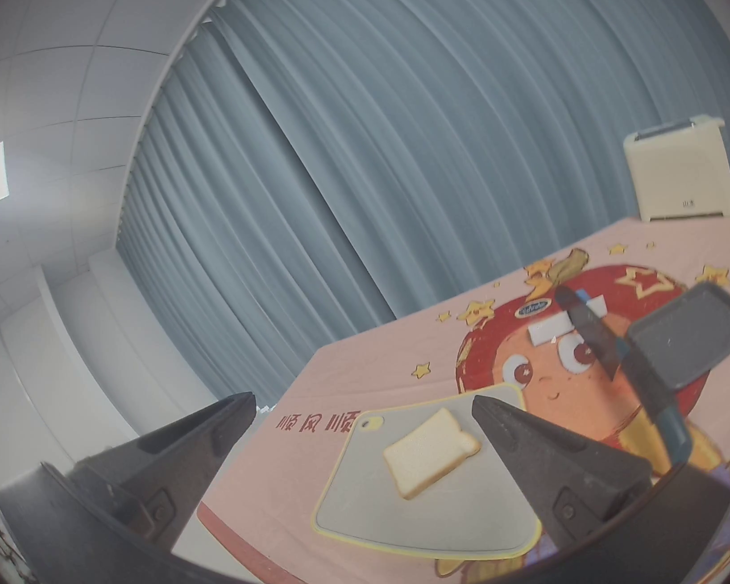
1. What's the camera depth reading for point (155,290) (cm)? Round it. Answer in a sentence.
From the viewpoint of this photo, point (155,290) is 212 centimeters away.
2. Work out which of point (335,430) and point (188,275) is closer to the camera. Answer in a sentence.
Out of point (335,430) and point (188,275), closest to the camera is point (335,430).
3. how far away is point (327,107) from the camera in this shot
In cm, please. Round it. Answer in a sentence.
Measured from the camera, point (327,107) is 85 centimeters away.
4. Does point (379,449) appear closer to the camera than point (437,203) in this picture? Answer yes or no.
Yes
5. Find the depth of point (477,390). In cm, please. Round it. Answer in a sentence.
The distance from the camera to point (477,390) comes out to 28 centimeters.
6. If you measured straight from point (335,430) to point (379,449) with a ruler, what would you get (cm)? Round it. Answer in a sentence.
Between point (335,430) and point (379,449), the distance is 11 centimeters.
